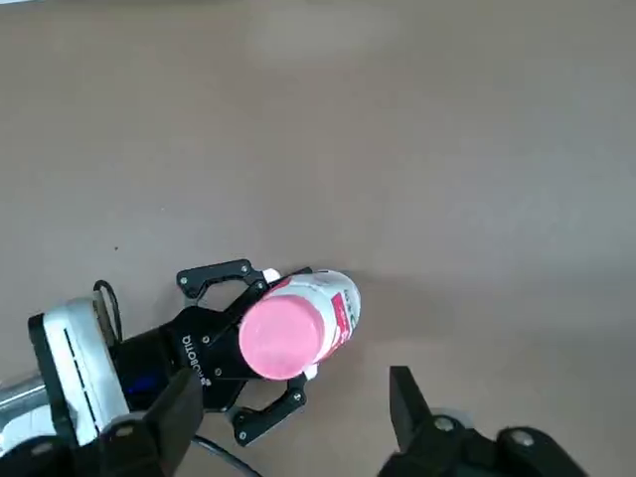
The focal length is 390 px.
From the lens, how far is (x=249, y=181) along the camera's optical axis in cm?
40.5

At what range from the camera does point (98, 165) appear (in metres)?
0.43

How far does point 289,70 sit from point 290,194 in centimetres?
13.3

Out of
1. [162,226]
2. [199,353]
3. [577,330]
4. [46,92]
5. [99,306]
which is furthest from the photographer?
[46,92]

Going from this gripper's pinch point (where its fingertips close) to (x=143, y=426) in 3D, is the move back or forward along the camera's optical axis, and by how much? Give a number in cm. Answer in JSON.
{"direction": "back", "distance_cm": 5.3}

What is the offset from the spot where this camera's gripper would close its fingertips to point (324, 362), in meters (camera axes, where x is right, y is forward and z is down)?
(0.014, 0.226, 0.067)

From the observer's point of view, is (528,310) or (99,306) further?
(528,310)

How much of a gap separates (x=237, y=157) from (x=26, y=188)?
0.834ft

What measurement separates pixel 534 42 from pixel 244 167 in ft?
1.03

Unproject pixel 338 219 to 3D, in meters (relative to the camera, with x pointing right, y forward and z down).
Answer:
(0.019, 0.390, -0.021)

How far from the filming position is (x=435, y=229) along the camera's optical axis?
37.7cm

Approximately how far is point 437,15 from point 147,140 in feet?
1.10

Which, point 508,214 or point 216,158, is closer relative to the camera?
point 508,214

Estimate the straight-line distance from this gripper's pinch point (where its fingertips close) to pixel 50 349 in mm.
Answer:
149

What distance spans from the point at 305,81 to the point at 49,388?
1.122 ft

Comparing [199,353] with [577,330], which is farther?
[577,330]

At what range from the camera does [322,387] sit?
0.38m

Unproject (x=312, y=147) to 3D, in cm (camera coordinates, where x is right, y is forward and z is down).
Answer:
(-0.7, 39.8, -9.6)

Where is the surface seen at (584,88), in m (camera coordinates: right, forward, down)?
(0.256, 0.368, -0.146)

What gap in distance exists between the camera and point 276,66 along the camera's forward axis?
1.341 feet

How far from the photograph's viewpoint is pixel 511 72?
378 mm

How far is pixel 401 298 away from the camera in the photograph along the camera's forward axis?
377 millimetres

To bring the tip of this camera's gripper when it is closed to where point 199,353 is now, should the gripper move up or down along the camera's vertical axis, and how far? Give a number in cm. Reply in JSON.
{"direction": "down", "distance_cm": 3.0}

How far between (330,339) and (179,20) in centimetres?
40.7

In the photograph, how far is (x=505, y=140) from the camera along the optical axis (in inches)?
14.74

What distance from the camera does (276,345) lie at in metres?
0.18

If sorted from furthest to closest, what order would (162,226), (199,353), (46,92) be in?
1. (46,92)
2. (162,226)
3. (199,353)
